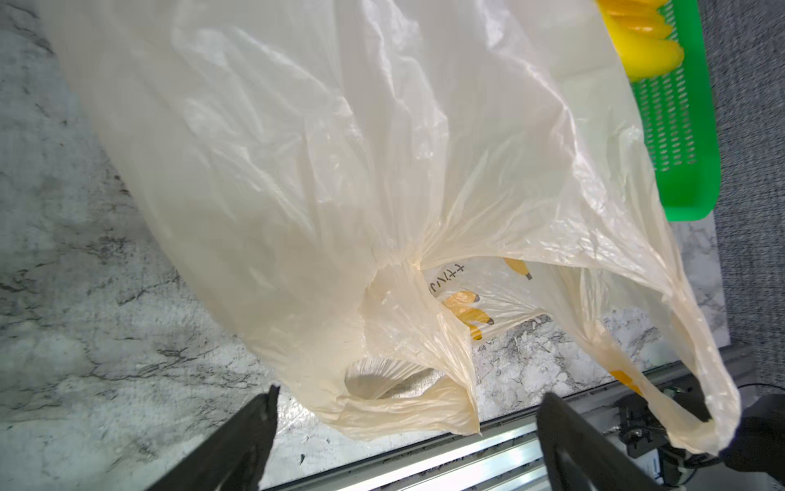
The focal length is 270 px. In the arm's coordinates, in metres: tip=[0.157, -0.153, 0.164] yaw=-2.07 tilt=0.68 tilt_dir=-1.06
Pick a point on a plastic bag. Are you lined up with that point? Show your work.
Plastic bag: pixel (339, 147)
Going straight down, the gripper lands at: (339, 337)
Gap right in the image ≈ -0.018 m
Gap up in the image ≈ 0.094 m
Image right, in the arm's axes = (cos(yaw), sin(yaw)) = (cos(-2.07), sin(-2.07)) = (-0.479, -0.878)
Image up, in the arm's axes = (-sin(yaw), cos(yaw)) = (0.878, -0.479)
Move = gap right × image right + gap up × image up = -0.018 × (-0.479, -0.878) + 0.094 × (0.878, -0.479) = (0.091, -0.029) m
New position = tip + move = (0.157, -0.153) + (0.091, -0.029) = (0.248, -0.182) m
Distance to move = √(0.091² + (-0.029)²) = 0.096 m
Lined up (within 0.02 m)? 0.096 ≥ 0.02, so no
